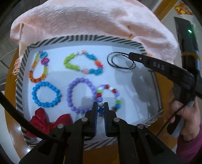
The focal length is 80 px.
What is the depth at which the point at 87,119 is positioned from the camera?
7.8 cm

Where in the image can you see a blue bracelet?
[46,94]

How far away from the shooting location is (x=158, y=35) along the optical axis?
7.09 inches

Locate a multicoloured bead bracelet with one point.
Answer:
[113,91]

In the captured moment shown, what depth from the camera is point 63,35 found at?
0.437 feet

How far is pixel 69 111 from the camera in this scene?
0.437 ft

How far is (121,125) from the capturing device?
0.229 ft

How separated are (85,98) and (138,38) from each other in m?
0.279

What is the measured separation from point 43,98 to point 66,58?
0.101m

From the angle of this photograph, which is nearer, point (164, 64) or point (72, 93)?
point (164, 64)

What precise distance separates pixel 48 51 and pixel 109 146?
0.895 ft

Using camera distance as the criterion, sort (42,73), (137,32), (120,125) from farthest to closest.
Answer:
(137,32) → (42,73) → (120,125)

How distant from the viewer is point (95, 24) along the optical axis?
171 mm

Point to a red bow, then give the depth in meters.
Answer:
(47, 121), 0.111 meters

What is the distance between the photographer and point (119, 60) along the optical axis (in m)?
0.195

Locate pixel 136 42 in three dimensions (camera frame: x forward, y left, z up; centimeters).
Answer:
(19.5, -10.7, 12.8)

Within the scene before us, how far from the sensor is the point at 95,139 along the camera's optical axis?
0.129m

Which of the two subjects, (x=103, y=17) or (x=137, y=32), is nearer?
(x=103, y=17)

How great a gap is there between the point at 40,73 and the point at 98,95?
0.459ft

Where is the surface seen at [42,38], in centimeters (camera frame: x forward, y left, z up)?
(14.8, 17.4, 13.9)

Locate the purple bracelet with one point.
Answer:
[80,95]
